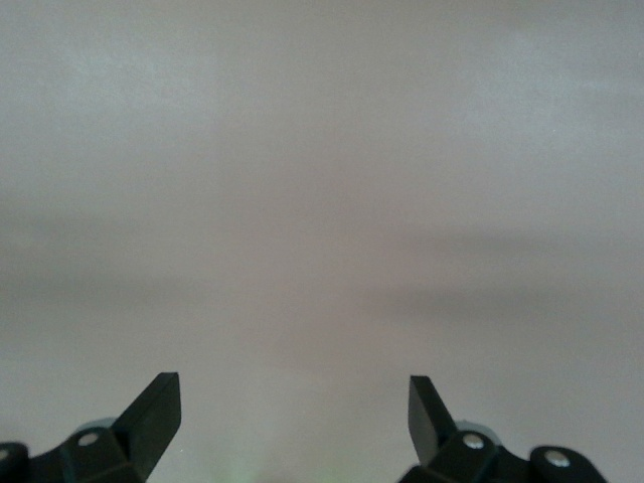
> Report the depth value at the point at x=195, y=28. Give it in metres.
0.46
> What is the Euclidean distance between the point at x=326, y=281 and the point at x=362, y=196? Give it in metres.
0.12
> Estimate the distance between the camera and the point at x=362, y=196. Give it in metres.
0.50
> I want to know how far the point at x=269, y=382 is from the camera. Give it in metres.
0.56
